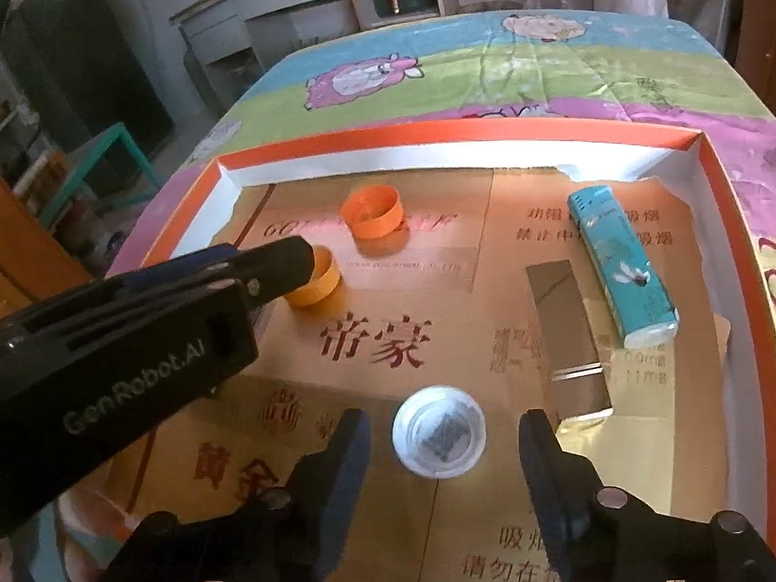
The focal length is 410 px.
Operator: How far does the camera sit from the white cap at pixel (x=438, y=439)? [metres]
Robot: I'd estimate 0.13 metres.
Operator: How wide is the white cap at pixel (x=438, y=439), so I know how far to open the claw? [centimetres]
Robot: Close to 3 centimetres.
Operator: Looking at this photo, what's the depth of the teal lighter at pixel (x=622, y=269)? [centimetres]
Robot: Looks like 15 centimetres.
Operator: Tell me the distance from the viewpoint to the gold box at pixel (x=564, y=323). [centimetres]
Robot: Around 13 centimetres.
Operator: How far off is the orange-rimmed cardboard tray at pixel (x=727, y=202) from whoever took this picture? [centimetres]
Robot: The depth is 14 centimetres.
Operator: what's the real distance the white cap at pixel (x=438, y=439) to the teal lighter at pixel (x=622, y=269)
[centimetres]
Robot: It comes to 9 centimetres.
